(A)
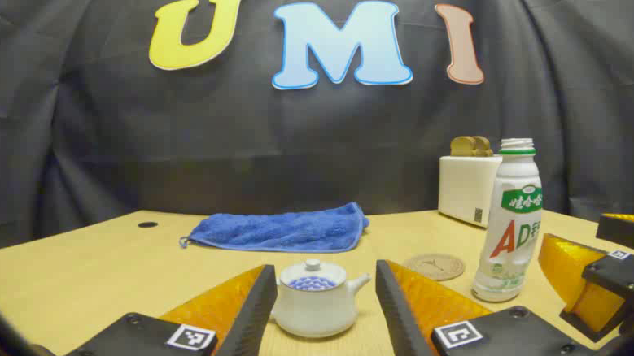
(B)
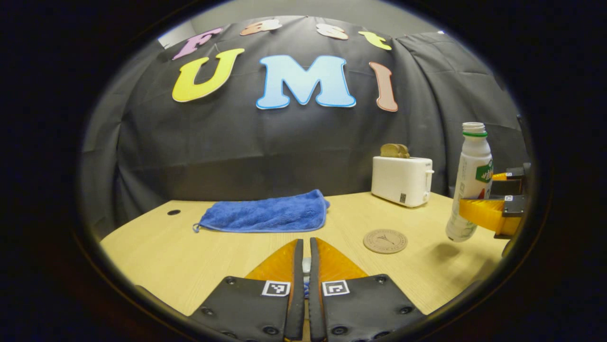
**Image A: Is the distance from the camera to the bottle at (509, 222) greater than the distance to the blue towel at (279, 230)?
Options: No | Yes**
No

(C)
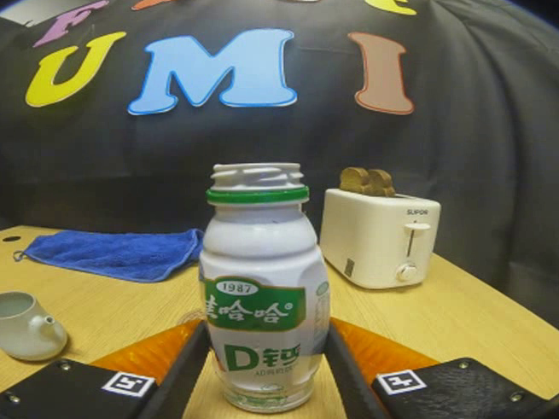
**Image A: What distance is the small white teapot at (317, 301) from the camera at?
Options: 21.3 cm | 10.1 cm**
21.3 cm

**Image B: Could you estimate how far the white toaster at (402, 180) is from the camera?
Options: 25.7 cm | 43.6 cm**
43.6 cm

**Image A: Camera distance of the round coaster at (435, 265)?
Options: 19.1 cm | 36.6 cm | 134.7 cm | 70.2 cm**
36.6 cm

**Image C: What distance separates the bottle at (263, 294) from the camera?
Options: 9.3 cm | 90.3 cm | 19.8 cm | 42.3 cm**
9.3 cm

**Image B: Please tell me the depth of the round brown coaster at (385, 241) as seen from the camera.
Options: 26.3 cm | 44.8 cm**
26.3 cm

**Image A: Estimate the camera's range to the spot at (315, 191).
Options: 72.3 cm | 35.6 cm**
72.3 cm

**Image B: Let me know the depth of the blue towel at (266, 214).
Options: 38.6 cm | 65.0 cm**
38.6 cm

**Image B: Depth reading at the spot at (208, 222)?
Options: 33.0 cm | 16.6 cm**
33.0 cm

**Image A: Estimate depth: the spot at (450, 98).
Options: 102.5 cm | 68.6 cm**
68.6 cm

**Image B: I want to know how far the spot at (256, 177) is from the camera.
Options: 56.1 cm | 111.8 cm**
56.1 cm

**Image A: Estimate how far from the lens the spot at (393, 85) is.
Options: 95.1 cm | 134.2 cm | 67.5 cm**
67.5 cm

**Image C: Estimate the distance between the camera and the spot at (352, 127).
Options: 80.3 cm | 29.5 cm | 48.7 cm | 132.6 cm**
48.7 cm

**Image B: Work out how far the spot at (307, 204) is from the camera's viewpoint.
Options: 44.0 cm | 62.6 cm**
44.0 cm

